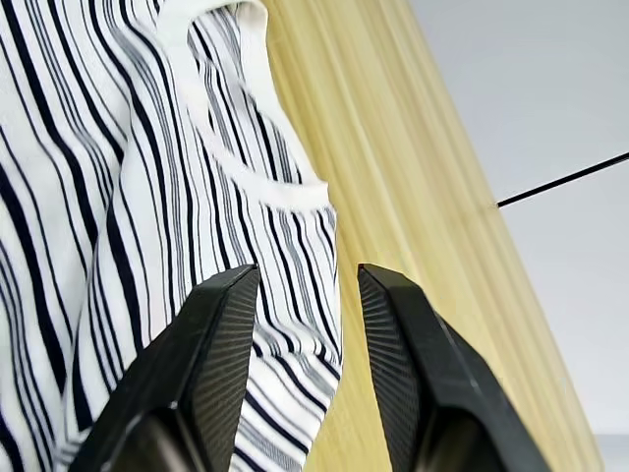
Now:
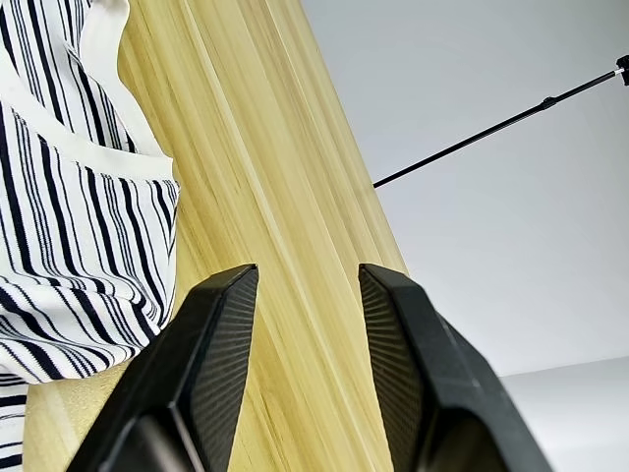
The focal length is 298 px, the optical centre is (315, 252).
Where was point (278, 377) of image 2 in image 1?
hidden
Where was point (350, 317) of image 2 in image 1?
hidden
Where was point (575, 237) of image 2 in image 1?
out of view
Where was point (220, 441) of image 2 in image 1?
on the gripper
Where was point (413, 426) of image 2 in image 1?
on the gripper
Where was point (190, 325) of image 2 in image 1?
on the gripper
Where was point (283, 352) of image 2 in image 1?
hidden
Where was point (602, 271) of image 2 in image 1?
out of view
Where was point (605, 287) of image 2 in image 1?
out of view
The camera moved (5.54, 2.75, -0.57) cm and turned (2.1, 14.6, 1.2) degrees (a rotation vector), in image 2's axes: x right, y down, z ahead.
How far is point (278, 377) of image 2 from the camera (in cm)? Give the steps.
In image 1: hidden, so can't triangulate
Depth by eye ~ 23.4 cm
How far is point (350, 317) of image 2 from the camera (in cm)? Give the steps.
In image 1: hidden, so can't triangulate
Depth by eye ~ 37.8 cm
